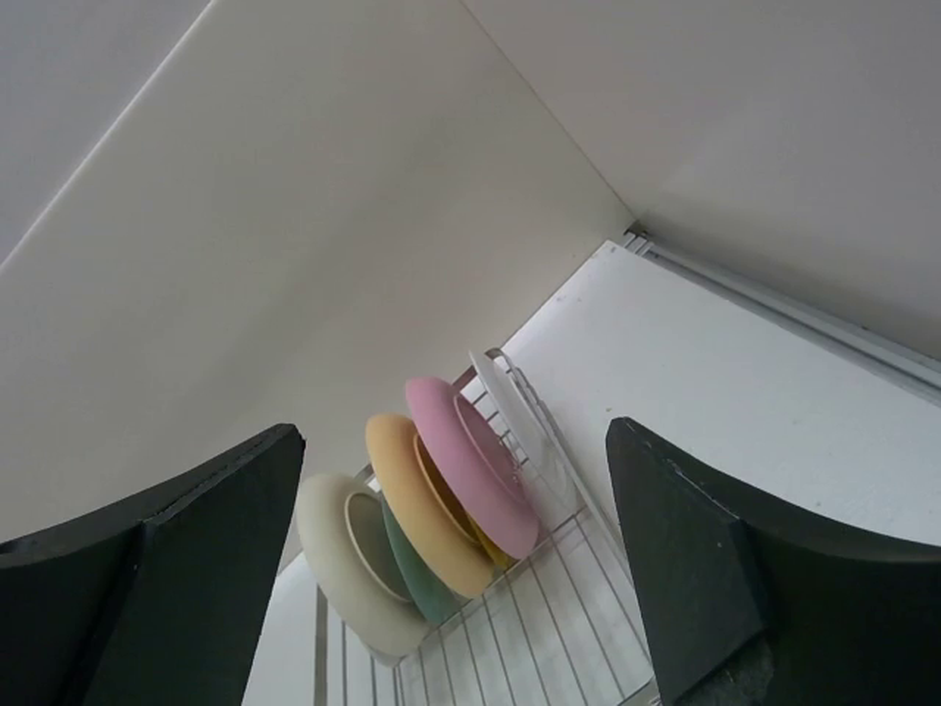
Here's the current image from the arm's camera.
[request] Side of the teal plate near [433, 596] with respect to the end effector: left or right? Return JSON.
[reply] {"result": "left"}
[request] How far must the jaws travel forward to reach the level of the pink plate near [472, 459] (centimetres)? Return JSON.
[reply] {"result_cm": 15.5}
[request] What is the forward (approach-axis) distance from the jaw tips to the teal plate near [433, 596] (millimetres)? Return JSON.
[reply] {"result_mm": 95}
